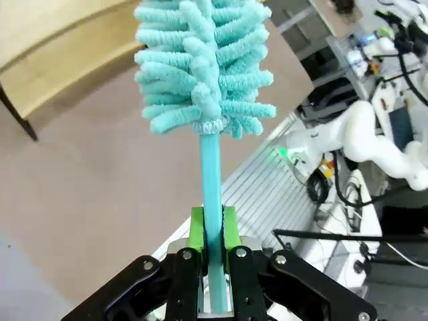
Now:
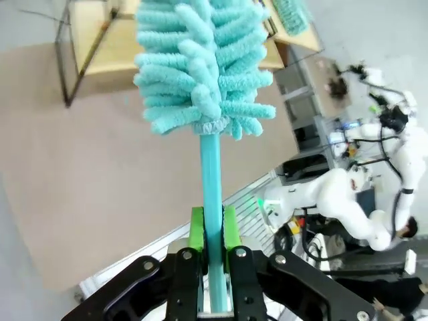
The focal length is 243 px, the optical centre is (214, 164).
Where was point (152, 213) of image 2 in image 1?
[156, 214]
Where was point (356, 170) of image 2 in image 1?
[384, 87]
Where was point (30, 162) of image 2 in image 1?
[21, 209]
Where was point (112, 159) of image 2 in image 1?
[97, 174]
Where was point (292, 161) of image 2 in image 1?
[316, 89]
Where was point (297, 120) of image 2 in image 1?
[311, 43]
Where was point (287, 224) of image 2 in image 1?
[318, 169]
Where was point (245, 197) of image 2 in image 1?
[265, 151]
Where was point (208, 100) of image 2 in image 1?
moved
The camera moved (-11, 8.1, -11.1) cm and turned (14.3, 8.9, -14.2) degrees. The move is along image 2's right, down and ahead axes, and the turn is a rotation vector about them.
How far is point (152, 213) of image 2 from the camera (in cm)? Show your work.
In image 1: (156, 214)
Lens distortion: small
Without the rotation = (156, 214) rotated by (-14.3, -8.9, 14.2) degrees = (87, 263)
Parallax in x = 87 - 152 = -65 px
Pixels from centre = 87 - 214 = -127 px
Depth = (focal length · move right - pixels from centre · move ahead) / parallax = (243 · (-11) - (-127) · (-11.1)) / (-65) = (-2673 - 1409.7) / (-65) = -4082.7 / (-65) = 62.8 cm
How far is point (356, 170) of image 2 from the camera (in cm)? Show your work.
In image 1: (384, 87)
Lens distortion: too large to triangulate
Depth by eye ≈ 221.4 cm
